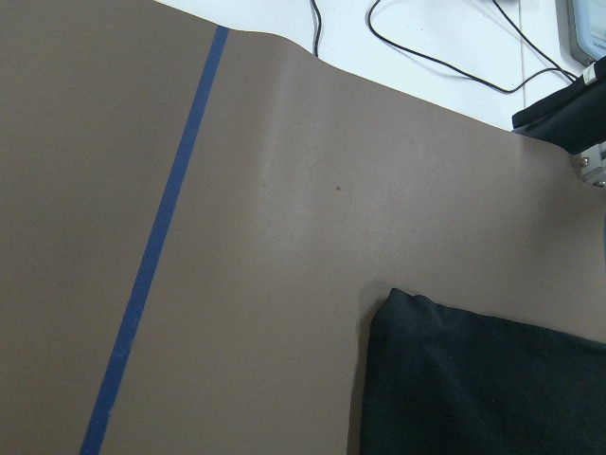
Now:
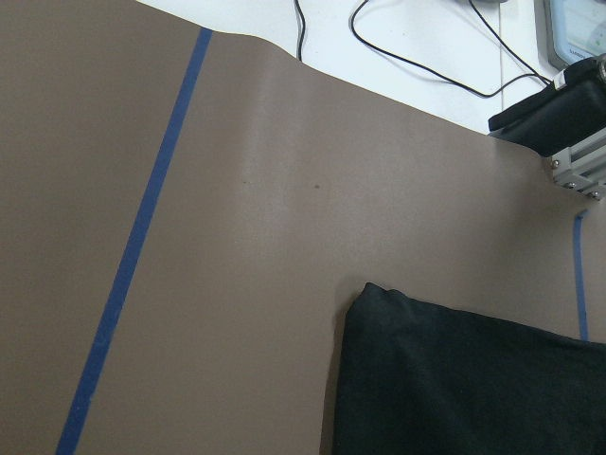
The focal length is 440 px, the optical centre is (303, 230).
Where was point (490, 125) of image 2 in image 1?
[514, 122]
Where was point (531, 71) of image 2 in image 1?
[553, 65]
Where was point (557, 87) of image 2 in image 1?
[586, 82]
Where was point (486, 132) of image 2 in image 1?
[509, 129]
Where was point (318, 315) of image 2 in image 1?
[342, 322]
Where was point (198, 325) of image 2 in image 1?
[219, 334]
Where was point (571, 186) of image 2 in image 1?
[601, 184]
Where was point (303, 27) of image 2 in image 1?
[319, 23]
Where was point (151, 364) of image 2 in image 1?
[172, 375]
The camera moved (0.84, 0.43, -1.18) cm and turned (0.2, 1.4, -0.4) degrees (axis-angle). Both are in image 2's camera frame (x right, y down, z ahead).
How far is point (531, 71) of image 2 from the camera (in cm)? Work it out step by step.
In image 1: (553, 65)
Lens distortion: small
Corrected for the turn = (553, 65) rotated by (-0.2, -1.4, 0.4) degrees = (540, 71)
Disparity in x = 540 - 531 = 9 px, too small to triangulate
Depth ≈ 68.6 cm
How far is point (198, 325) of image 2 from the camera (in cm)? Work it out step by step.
In image 1: (219, 334)
Lens distortion: small
Corrected for the turn = (219, 334) rotated by (-0.2, -1.4, 0.4) degrees = (207, 336)
Disparity in y = 336 - 325 = 11 px
Pixels from centre = 336 - 230 = 106 px
Depth = (focal length · move down - pixels from centre · move ahead) / disparity = (440 · 0.43 - 106 · (-1.18)) / 11 = (189.2 - (-125.08)) / 11 = 314.28 / 11 = 28.6 cm
